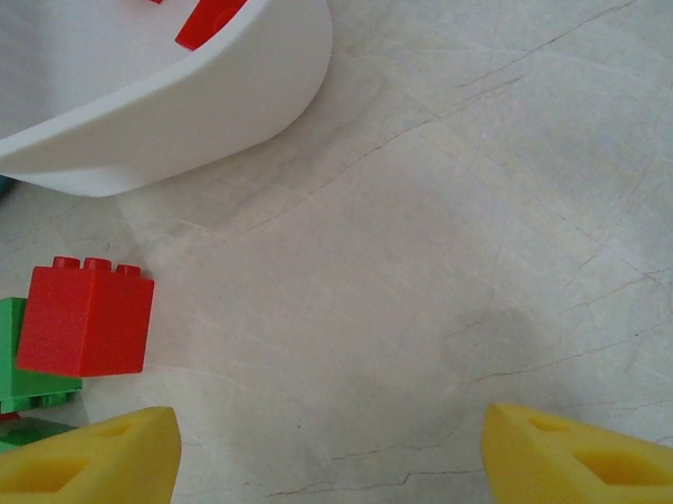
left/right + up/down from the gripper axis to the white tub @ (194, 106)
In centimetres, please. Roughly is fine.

The in-plane displacement from the gripper axis to the white tub @ (194, 106) amounts to 4 centimetres to the left and 6 centimetres up.

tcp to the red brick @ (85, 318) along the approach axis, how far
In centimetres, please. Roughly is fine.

The red brick @ (85, 318) lies ahead of the gripper tips, along the gripper axis, by 6 centimetres.

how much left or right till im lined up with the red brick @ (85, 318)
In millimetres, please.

The side-to-side move that centers the gripper on the red brick @ (85, 318) is 85 millimetres to the left.

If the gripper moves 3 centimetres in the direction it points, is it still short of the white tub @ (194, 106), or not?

yes

